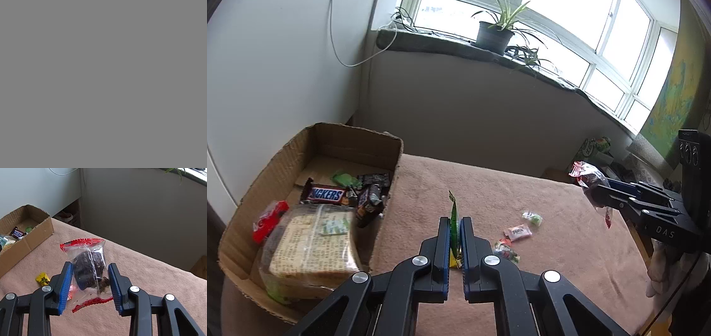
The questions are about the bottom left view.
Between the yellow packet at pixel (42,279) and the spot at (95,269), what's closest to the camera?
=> Should be the spot at (95,269).
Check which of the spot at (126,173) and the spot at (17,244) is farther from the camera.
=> Farther: the spot at (126,173)
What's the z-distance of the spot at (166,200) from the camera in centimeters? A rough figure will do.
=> Looks like 54 cm.
